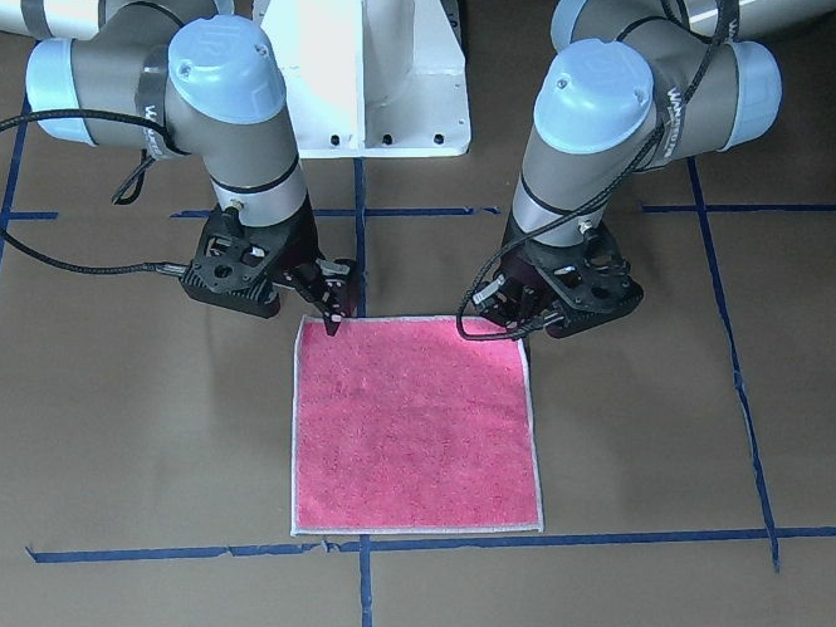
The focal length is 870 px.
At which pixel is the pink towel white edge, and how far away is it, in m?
(404, 425), 0.893 m
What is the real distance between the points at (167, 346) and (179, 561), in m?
0.24
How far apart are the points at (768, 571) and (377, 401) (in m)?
0.42
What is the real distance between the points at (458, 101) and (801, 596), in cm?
68.8
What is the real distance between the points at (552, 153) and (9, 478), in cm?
59.5
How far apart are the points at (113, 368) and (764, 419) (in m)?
0.68
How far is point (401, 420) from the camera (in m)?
0.90
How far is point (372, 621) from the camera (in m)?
0.81
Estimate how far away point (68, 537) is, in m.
0.82
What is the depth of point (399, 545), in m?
0.83
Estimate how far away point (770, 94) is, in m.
0.65
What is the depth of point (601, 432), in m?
0.89
